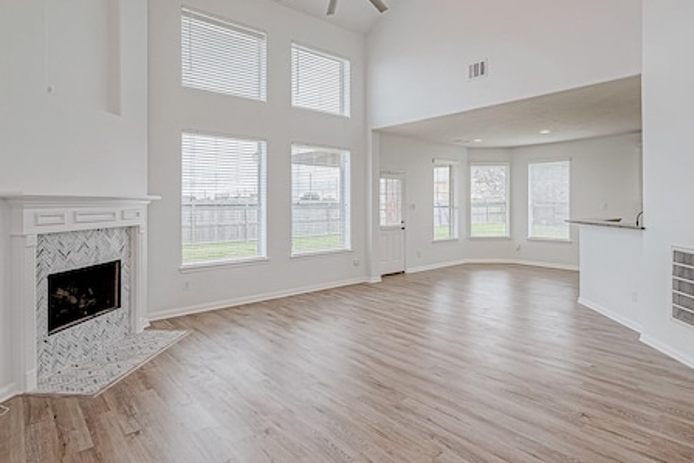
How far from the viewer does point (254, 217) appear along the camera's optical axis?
593cm

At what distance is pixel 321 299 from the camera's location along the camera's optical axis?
5.96 meters

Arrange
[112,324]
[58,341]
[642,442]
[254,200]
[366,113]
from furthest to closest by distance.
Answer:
1. [366,113]
2. [254,200]
3. [112,324]
4. [58,341]
5. [642,442]

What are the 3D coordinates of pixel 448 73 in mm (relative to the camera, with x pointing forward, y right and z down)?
(5600, 1463, -2273)

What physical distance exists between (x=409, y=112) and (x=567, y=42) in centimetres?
250

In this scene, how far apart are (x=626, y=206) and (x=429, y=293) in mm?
4262

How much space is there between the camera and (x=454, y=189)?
351 inches

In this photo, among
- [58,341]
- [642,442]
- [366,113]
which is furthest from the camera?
[366,113]

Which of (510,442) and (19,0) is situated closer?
(510,442)

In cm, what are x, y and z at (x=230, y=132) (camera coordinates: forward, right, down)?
(553, -159, -138)

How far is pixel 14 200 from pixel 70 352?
1.45 metres

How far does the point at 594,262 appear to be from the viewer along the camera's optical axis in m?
5.17

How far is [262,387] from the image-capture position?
10.4ft

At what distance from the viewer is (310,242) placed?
21.8ft

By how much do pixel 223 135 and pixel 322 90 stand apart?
6.59 feet

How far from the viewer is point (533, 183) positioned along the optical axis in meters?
8.74

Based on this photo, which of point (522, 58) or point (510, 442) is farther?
point (522, 58)

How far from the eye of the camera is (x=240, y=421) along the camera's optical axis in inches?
106

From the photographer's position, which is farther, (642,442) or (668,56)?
(668,56)

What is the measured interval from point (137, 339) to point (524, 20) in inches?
221

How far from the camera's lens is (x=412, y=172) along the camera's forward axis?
26.4 feet

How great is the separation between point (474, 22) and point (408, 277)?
4.37 metres

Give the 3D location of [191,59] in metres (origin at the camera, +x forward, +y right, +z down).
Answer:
(5.19, -2.02, -2.26)
